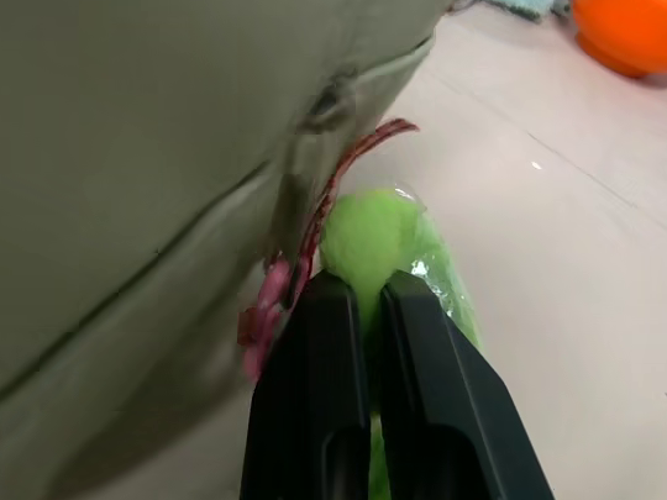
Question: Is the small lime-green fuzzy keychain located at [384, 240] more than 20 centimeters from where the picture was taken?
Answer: nope

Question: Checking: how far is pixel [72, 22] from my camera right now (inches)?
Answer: It's roughly 2.1 inches from the lens.

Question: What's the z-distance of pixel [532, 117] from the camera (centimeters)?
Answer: It's 26.3 centimeters away.

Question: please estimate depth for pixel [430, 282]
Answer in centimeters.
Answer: The depth is 10.2 centimeters.

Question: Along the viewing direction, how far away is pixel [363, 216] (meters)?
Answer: I'd say 0.088 meters.

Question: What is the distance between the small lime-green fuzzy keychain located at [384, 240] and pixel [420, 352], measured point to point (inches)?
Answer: About 1.0 inches.

